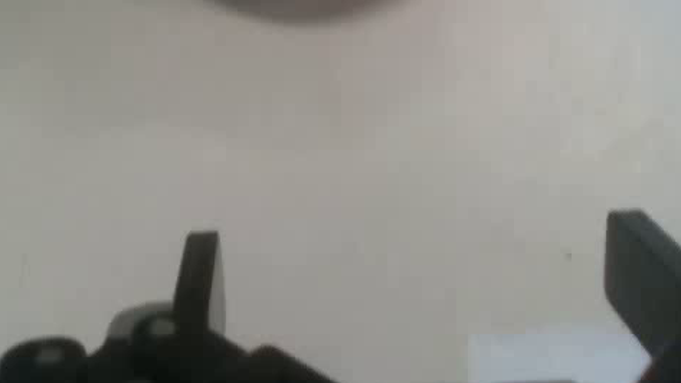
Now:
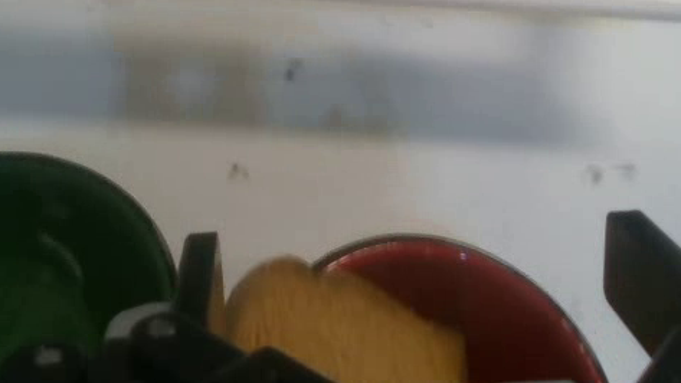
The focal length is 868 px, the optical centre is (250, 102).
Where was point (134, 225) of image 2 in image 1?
out of view
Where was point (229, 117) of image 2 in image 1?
out of view
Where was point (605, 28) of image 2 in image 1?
out of view
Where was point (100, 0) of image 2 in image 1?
out of view
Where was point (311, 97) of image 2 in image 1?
out of view
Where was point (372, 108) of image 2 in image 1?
out of view
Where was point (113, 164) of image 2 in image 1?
out of view
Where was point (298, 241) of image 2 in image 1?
out of view
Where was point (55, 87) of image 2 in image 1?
out of view
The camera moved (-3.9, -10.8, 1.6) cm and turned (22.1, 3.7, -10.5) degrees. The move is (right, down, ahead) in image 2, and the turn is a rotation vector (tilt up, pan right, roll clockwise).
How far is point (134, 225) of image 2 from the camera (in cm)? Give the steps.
Match in image 1: out of view, so can't triangulate
Depth by eye ≈ 38.5 cm
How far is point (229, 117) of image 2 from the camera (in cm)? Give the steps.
Match in image 1: out of view, so can't triangulate
Depth by eye ≈ 48.2 cm
